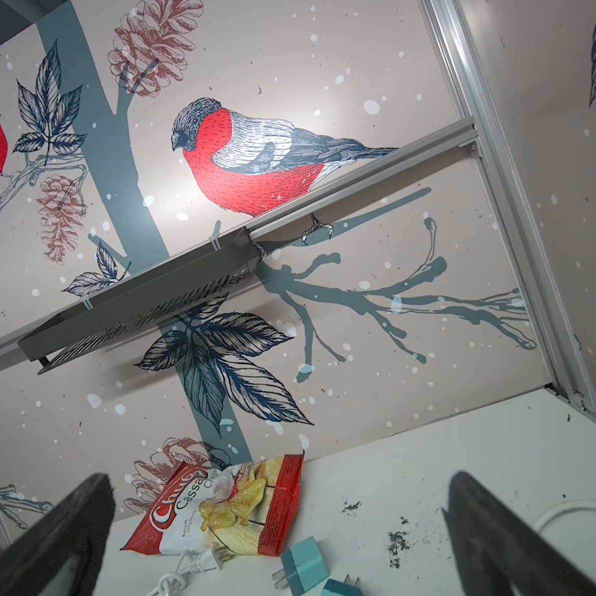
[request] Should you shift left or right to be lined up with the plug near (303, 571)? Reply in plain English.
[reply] The plug near (303, 571)? right.
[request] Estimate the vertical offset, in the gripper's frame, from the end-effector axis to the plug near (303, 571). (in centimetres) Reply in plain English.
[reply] You need 33.9 centimetres down.
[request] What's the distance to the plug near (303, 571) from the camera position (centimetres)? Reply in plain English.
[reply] Looks like 37.6 centimetres.
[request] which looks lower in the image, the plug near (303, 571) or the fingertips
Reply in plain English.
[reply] The plug near (303, 571) is lower in the image.
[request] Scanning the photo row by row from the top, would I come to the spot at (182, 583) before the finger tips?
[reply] No.
